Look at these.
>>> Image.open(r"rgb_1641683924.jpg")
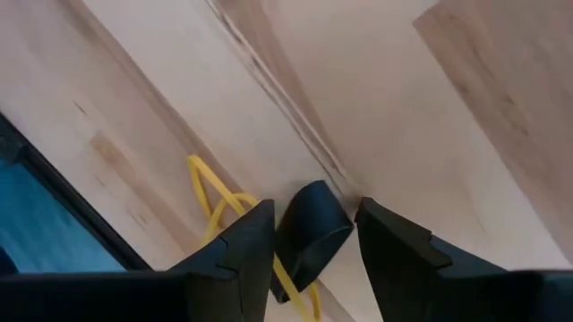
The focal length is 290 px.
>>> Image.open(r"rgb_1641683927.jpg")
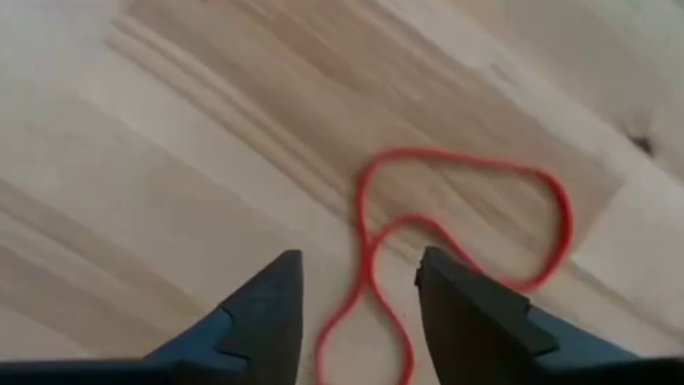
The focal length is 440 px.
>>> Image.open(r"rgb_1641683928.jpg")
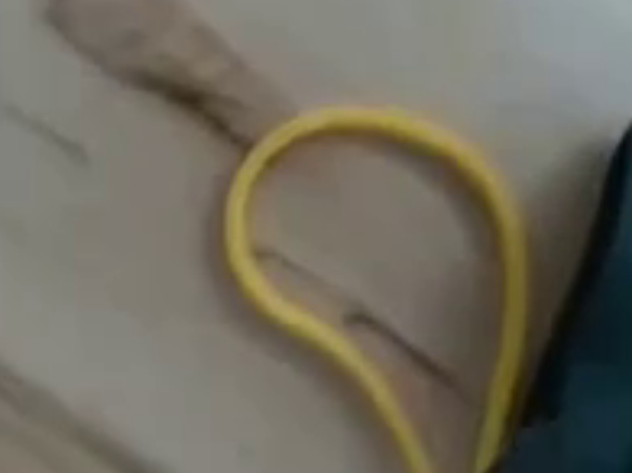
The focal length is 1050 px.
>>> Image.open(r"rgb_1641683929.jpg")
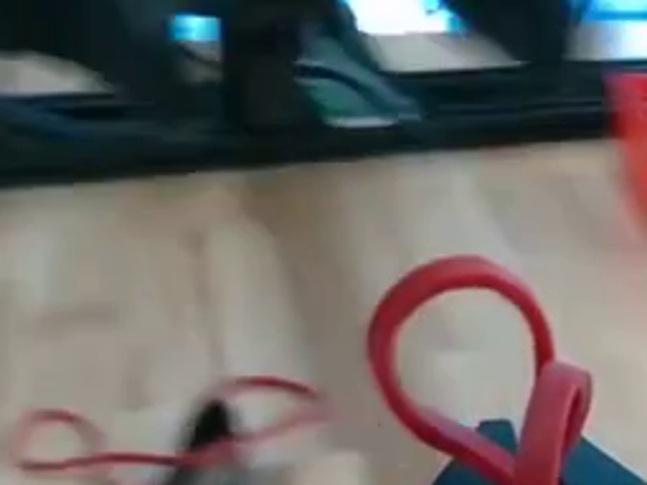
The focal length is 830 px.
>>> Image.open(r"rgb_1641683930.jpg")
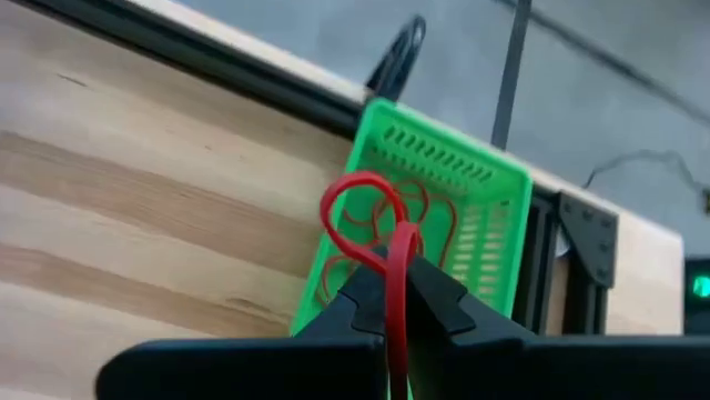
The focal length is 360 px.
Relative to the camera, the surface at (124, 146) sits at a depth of 20 cm.
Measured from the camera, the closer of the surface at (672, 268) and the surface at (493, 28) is the surface at (672, 268).
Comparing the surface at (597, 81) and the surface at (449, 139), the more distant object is the surface at (597, 81).
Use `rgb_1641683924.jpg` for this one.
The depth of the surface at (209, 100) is 11 cm.
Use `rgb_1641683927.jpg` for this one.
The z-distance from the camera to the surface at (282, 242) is 14 cm.
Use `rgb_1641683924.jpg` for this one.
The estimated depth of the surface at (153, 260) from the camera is 17 cm.
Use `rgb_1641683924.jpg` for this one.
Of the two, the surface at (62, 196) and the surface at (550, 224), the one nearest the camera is the surface at (550, 224).
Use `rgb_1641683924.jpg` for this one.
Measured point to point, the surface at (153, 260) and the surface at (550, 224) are 19 cm apart.
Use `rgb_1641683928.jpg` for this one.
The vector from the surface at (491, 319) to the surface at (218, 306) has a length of 3 cm.
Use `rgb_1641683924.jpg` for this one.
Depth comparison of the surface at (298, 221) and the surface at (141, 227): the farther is the surface at (141, 227).
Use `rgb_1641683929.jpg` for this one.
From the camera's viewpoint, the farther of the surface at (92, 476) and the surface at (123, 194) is the surface at (123, 194).
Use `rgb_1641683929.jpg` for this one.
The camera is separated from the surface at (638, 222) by 44 cm.
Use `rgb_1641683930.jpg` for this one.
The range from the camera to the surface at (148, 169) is 21 cm.
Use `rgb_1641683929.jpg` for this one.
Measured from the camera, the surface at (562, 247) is 43 cm away.
